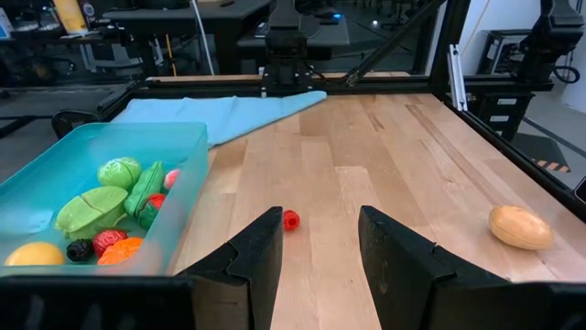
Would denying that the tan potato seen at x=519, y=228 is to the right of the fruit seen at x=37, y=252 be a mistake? Yes
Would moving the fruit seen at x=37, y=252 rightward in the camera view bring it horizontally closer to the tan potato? Yes
